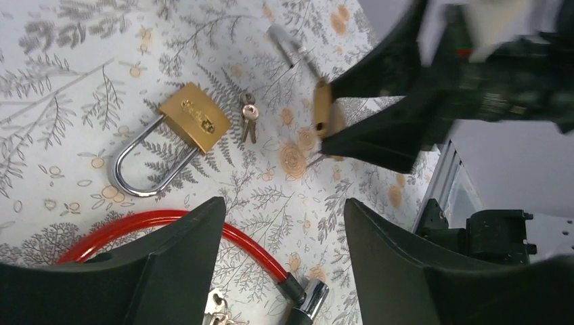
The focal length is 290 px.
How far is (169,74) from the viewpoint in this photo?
277 mm

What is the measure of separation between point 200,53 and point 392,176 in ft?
1.163

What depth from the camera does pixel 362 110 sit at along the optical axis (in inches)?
18.80

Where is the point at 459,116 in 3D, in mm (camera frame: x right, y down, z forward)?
(128, -37, 215)

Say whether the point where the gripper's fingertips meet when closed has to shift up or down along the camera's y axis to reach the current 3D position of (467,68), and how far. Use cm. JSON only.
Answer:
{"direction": "up", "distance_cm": 8.1}

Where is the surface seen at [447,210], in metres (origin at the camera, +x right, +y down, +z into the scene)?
(0.321, 0.091, 0.583)

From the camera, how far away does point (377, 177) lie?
46.0 cm

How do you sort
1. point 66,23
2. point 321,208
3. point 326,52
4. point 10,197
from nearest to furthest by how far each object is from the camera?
point 10,197, point 66,23, point 321,208, point 326,52

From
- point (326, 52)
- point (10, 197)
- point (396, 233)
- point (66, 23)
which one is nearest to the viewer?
point (396, 233)

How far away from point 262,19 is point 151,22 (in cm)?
15.0

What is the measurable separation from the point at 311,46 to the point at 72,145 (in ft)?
1.085

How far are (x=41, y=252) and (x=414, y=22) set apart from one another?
1.034 ft

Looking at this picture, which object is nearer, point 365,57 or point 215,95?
point 365,57

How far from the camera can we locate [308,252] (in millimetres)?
336

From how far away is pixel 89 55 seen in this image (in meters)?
0.235

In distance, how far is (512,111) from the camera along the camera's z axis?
0.211m

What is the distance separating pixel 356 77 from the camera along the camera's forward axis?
0.277 meters

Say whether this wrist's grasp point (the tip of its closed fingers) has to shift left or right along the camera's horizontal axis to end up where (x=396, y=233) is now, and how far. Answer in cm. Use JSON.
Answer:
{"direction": "right", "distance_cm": 3.8}

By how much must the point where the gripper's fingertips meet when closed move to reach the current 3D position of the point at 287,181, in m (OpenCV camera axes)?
(0.001, -0.001, 0.190)

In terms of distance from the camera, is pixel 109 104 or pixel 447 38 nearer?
pixel 447 38

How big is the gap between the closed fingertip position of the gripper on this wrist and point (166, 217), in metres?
0.134

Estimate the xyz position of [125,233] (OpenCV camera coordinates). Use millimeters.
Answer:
(-124, 52, 219)

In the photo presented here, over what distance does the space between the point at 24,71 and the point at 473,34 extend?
31.0cm

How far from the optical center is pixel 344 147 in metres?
0.252

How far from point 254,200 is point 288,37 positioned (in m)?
0.237

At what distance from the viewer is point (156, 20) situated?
28.0 cm

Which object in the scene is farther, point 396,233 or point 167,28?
point 167,28
